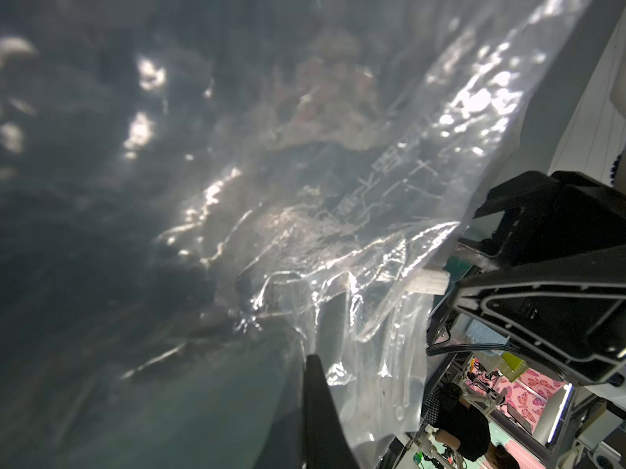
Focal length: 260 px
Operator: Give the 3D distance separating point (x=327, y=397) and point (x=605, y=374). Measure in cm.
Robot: Somewhere around 14.8 cm.
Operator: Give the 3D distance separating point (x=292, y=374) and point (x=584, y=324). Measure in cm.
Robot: Somewhere around 14.6 cm.
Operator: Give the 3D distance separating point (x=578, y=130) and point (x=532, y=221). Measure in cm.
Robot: Somewhere around 42.8 cm.
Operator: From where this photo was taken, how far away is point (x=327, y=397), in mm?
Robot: About 75 mm from the camera.
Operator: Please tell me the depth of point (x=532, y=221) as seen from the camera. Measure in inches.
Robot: It's 6.8 in away.
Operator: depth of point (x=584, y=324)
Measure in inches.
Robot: About 5.2 in.
